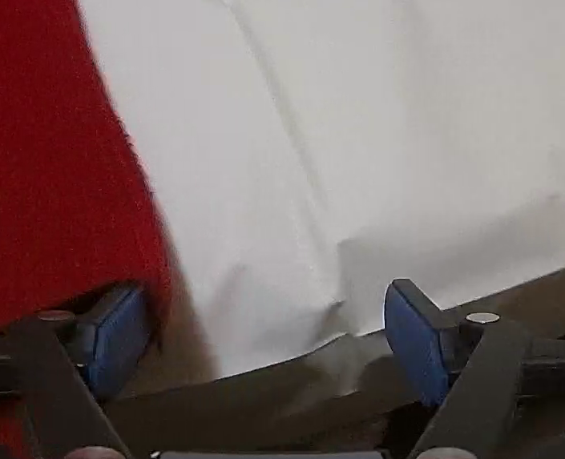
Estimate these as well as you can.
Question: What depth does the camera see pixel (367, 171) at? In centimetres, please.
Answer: Roughly 25 centimetres.

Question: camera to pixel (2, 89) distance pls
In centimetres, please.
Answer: Roughly 26 centimetres.

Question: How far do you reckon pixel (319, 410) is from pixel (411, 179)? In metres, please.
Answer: Roughly 0.10 metres.

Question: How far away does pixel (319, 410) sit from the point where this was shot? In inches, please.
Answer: Roughly 9 inches.

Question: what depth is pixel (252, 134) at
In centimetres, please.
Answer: Roughly 27 centimetres.

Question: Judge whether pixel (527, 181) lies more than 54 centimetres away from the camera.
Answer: No.

